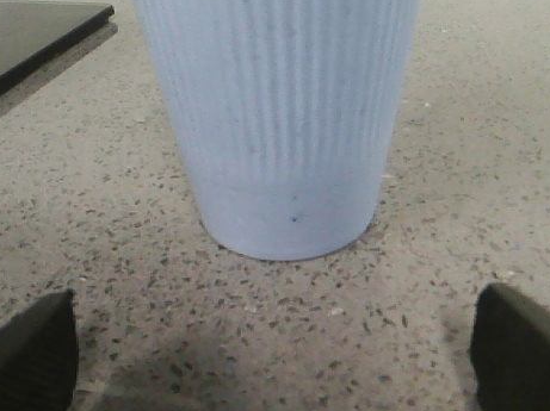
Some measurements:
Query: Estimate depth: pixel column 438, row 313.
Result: 150 millimeters
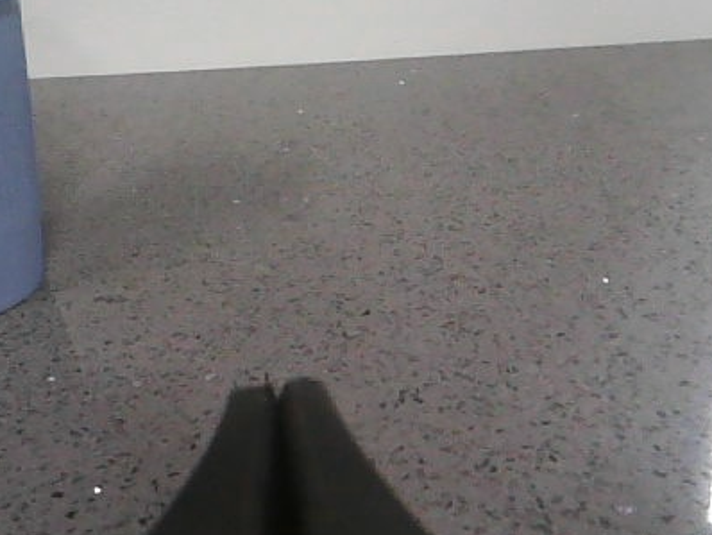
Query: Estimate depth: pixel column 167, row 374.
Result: 265 millimeters
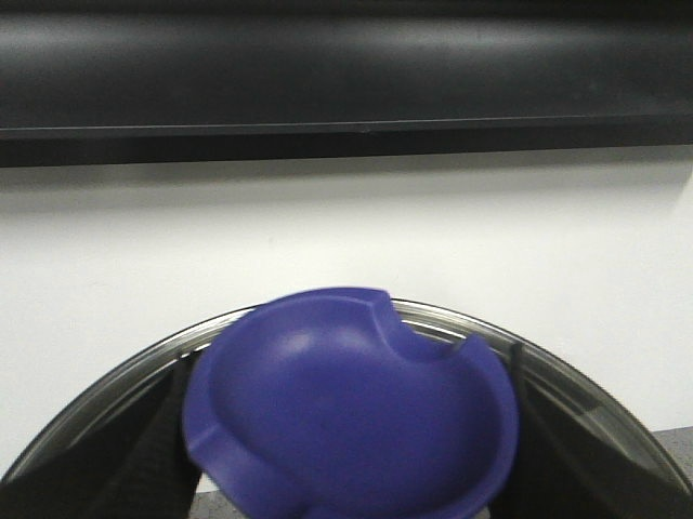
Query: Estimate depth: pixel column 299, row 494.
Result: 89 millimeters
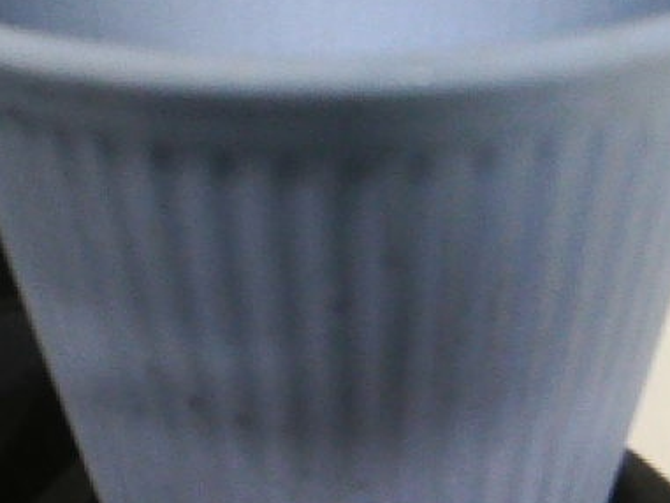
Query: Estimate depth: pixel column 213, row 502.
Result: 75 millimeters
